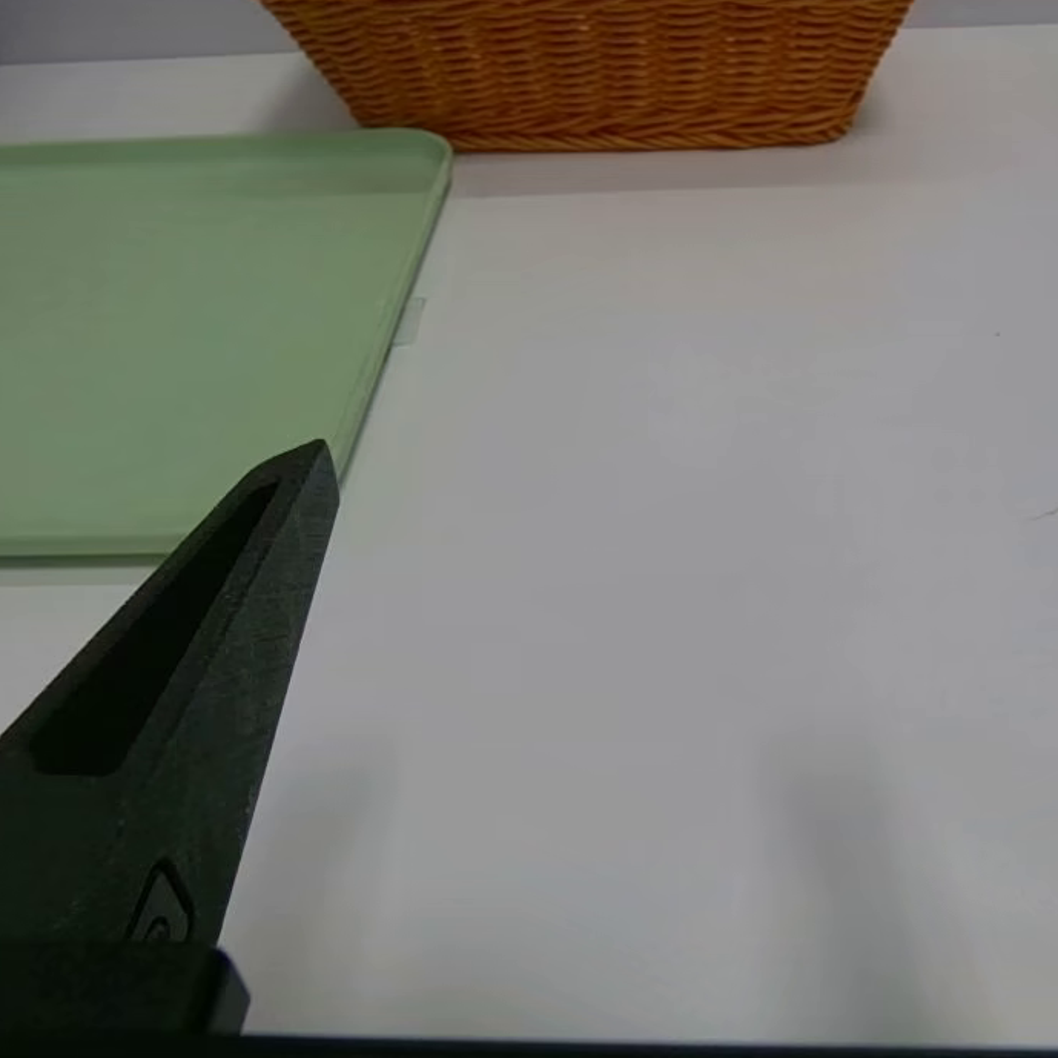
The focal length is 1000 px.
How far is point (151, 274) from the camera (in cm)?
38.5
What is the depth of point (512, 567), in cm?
26.2
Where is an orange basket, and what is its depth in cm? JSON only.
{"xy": [519, 52], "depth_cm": 41.5}
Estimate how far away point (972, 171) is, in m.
0.427
